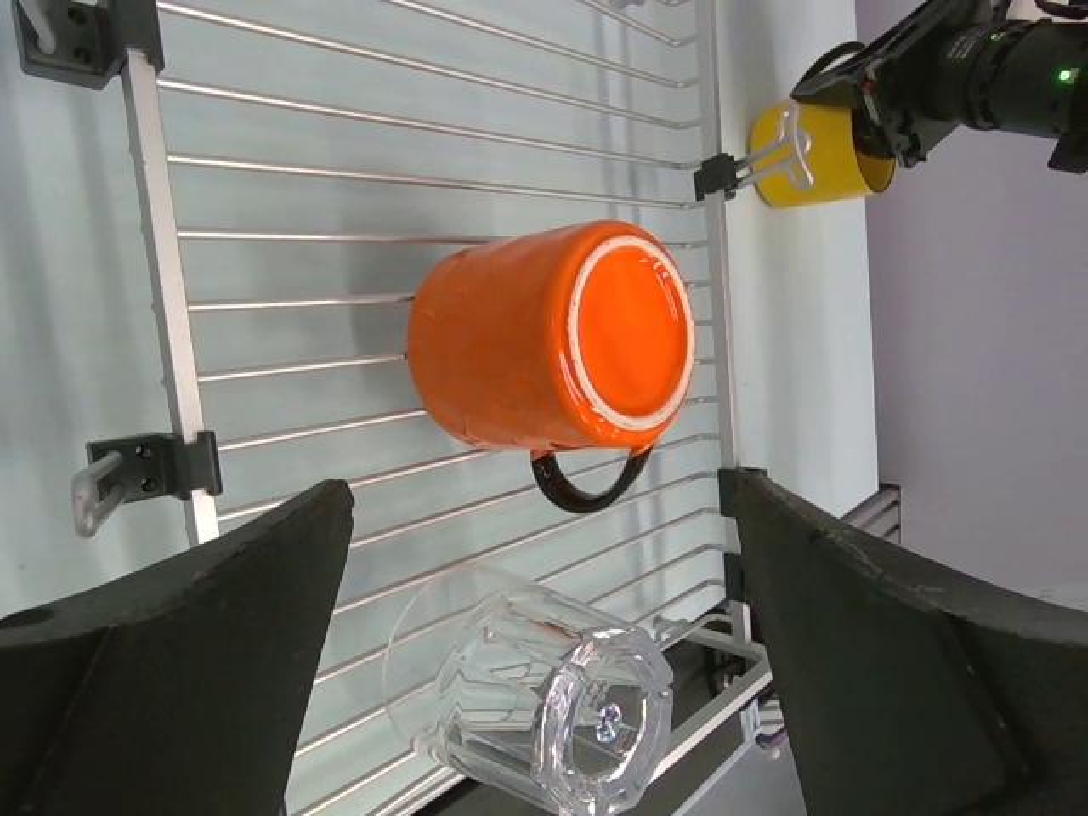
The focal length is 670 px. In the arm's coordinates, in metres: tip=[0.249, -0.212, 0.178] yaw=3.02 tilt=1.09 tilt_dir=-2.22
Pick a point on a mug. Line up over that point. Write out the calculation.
Mug: at (553, 332)
Spot straight below the gripper: (260, 456)
Gap right in the image: about 0.047 m
Gap up in the image: about 0.043 m
Image right, in the arm's axes = (cos(yaw), sin(yaw)) = (cos(3.02), sin(3.02)) = (-0.993, 0.121)
Image up, in the arm's axes = (-sin(yaw), cos(yaw)) = (-0.121, -0.993)
Move = gap right * image right + gap up * image up = 0.047 * (-0.993, 0.121) + 0.043 * (-0.121, -0.993) = (-0.052, -0.037) m
Target = tip + move = (0.249, -0.212) + (-0.052, -0.037) = (0.197, -0.249) m
Distance to move = sqrt((-0.052)^2 + (-0.037)^2) = 0.064 m
Lined up before the move (within 0.02 m)? 0.064 >= 0.02, so no
